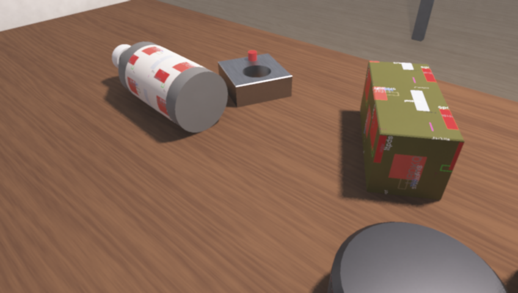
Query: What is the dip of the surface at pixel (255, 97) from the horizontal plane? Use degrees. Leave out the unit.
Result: 90
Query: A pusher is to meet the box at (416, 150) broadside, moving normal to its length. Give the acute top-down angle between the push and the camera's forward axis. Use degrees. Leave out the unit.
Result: 80
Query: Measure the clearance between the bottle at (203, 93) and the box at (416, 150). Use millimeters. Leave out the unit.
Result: 130
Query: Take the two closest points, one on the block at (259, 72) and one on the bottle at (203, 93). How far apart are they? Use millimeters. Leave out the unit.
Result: 19
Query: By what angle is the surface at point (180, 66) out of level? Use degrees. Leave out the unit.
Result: 6
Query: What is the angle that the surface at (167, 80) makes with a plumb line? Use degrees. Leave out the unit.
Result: 48
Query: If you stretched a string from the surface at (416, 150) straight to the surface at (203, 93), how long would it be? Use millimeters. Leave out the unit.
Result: 185
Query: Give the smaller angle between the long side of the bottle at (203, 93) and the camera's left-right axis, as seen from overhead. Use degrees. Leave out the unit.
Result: 46
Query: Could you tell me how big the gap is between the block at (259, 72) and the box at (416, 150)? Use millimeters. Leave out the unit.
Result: 76
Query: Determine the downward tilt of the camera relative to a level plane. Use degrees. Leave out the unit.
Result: 37
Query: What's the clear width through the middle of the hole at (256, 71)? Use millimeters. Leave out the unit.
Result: 32
